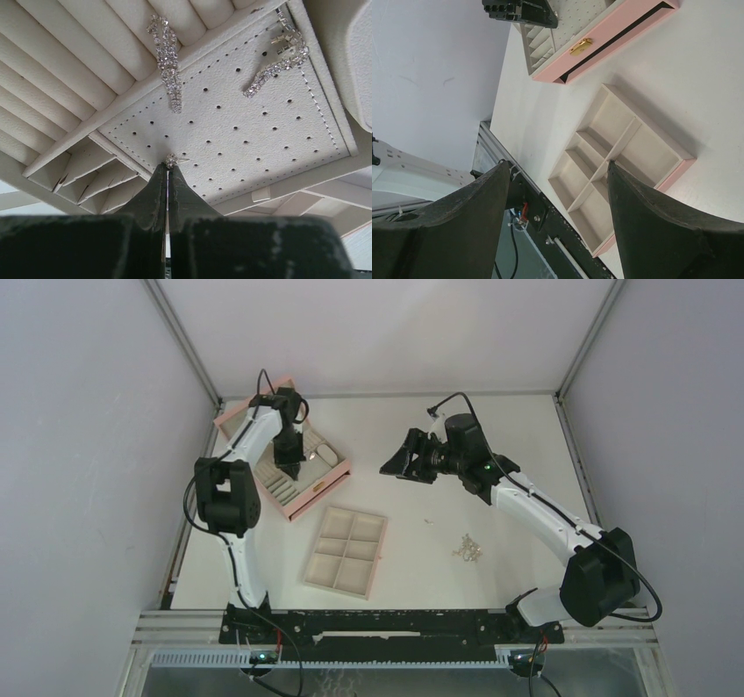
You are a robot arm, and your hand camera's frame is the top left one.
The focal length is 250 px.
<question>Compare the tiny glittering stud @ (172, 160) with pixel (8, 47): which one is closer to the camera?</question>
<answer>Looks like pixel (8, 47).</answer>
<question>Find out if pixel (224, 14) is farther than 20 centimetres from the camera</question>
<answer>no</answer>
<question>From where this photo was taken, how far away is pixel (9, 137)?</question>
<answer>Around 13.8 centimetres.</answer>
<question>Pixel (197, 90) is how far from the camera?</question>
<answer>That's 11.6 centimetres.</answer>
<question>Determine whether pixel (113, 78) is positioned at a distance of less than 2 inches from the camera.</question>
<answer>no</answer>
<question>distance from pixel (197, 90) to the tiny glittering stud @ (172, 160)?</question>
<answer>Estimated: 4.9 centimetres.</answer>
